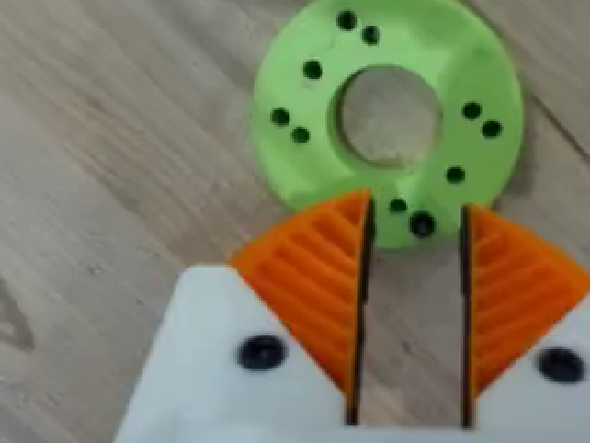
point x=489, y=177 observed depth: 21 cm
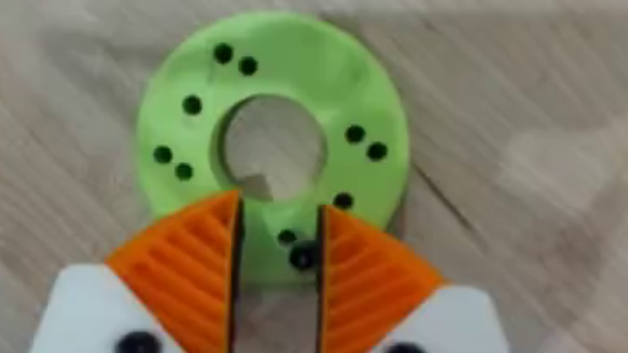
point x=11, y=279 observed depth: 23 cm
